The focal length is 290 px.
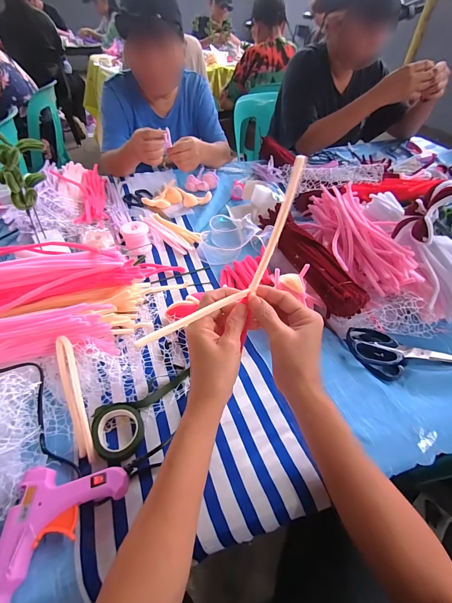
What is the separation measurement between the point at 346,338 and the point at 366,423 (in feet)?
0.439

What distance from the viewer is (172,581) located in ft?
0.776

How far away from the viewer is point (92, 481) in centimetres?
28.7

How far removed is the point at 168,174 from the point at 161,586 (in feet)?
2.925

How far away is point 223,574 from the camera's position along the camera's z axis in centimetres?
76.3

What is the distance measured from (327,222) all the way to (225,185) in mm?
369

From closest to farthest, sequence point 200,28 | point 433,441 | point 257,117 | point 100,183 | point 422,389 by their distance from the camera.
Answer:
1. point 433,441
2. point 422,389
3. point 100,183
4. point 257,117
5. point 200,28

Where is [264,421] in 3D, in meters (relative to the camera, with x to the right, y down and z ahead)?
(0.048, 0.151, 0.365)

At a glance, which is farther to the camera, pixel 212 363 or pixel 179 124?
pixel 179 124

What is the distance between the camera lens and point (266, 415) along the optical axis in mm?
370

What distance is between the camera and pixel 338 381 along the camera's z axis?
39.2 centimetres

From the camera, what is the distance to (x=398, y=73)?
0.758 m

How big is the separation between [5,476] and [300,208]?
719 millimetres

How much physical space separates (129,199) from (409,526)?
816mm

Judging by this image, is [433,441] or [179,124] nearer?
[433,441]

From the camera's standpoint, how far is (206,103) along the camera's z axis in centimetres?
94.4

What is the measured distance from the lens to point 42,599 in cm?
24.9

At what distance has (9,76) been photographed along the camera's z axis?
1.396 m

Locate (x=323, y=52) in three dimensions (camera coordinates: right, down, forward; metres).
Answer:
(0.315, -0.802, 0.928)

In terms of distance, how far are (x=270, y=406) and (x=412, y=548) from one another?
7.14 inches

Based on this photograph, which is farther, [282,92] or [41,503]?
[282,92]

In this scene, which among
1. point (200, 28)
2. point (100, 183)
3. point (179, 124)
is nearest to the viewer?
point (100, 183)

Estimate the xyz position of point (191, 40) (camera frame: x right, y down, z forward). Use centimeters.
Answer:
(-16.7, -126.3, 139.3)
